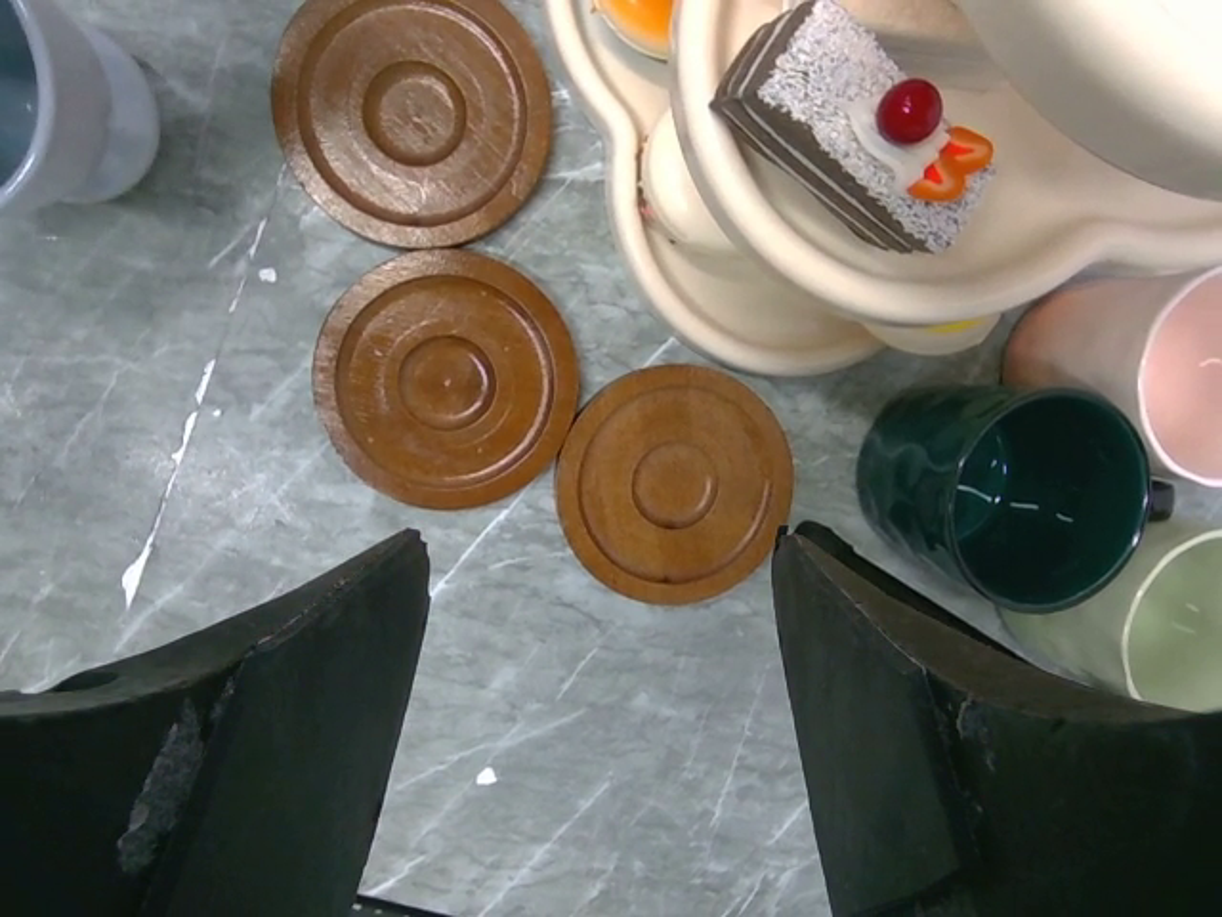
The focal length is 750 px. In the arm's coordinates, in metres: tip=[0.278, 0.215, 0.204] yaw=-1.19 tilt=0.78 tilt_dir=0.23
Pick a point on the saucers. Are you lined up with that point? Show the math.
Saucers: at (445, 377)
Going straight down, the gripper lands at: (557, 451)
Gap right in the picture ~ -0.047 m
Gap up in the picture ~ 0.032 m
Picture right, in the arm's axes = (cos(yaw), sin(yaw)) = (cos(-1.19), sin(-1.19)) = (0.372, -0.928)
Picture up, in the arm's axes = (-sin(yaw), cos(yaw)) = (0.928, 0.372)
Move = gap right * picture right + gap up * picture up = -0.047 * (0.372, -0.928) + 0.032 * (0.928, 0.372) = (0.012, 0.056) m
Goal = tip + move = (0.278, 0.215) + (0.012, 0.056) = (0.290, 0.271) m
Distance to move = sqrt(0.012**2 + 0.056**2) = 0.057 m
Lined up (within 0.02 m)? 0.057 >= 0.02, so no
